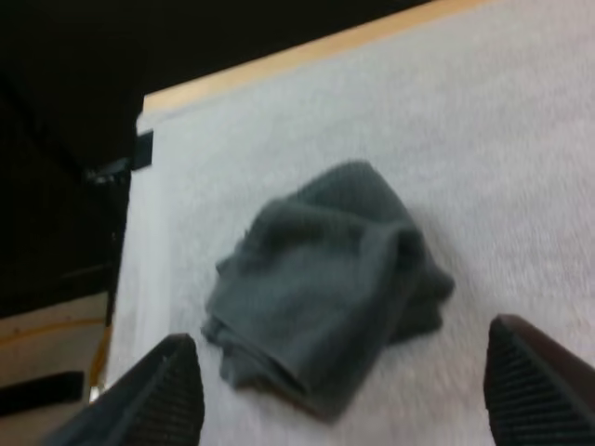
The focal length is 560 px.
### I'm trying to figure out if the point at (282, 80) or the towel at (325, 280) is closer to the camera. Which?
The towel at (325, 280)

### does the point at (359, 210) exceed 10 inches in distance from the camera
Yep

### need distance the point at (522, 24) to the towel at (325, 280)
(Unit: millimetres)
Roughly 389 millimetres

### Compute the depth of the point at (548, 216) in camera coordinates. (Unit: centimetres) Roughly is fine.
Roughly 44 centimetres

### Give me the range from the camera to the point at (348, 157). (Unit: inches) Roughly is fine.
Roughly 22 inches

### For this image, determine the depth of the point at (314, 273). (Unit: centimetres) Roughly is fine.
Roughly 41 centimetres

